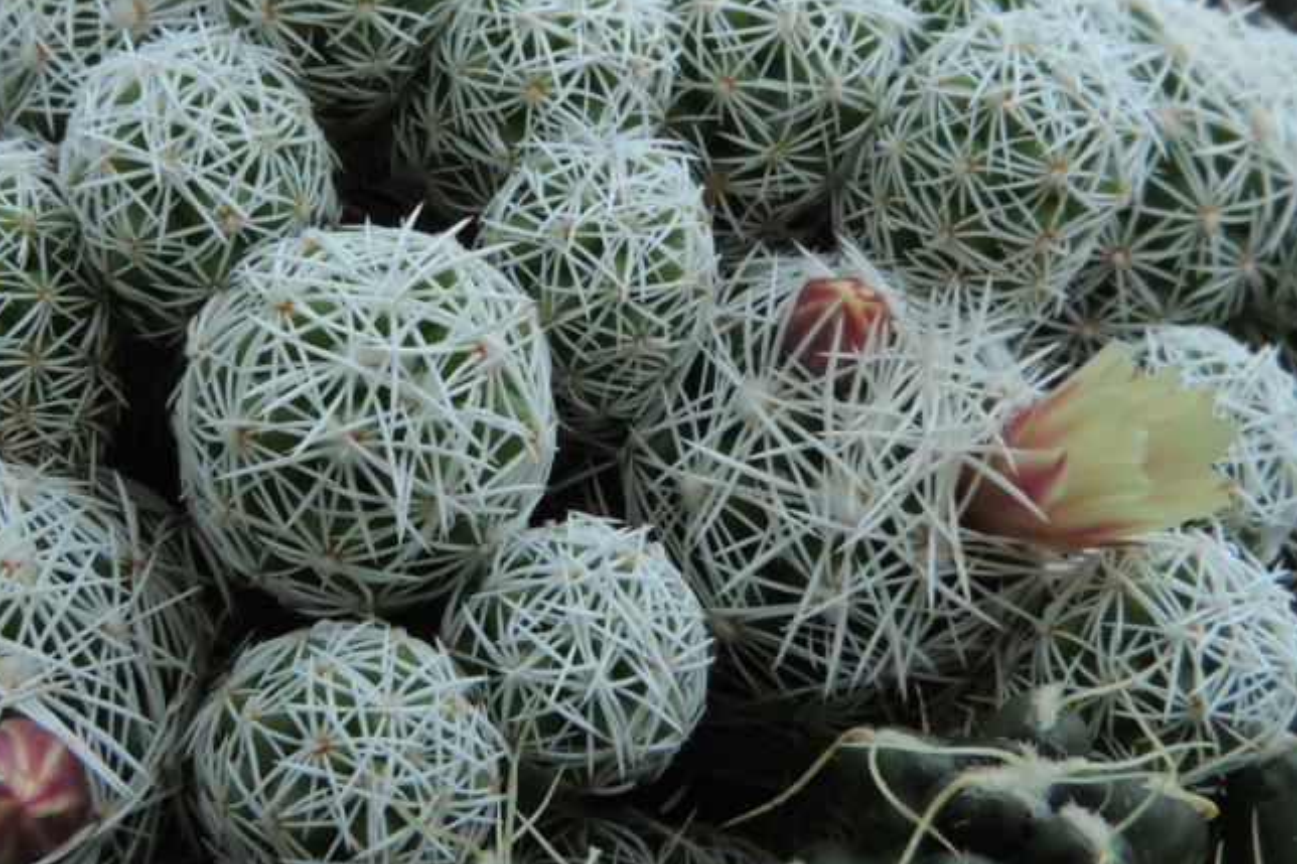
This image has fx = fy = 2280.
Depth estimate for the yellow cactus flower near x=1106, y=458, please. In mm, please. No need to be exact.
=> 163 millimeters
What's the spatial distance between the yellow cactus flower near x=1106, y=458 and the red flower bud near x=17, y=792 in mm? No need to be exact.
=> 79 millimeters
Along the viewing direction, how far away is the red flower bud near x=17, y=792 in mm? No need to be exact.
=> 150 millimeters
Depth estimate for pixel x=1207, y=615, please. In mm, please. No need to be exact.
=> 169 millimeters
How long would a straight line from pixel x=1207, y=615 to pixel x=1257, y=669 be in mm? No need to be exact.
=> 5 millimeters
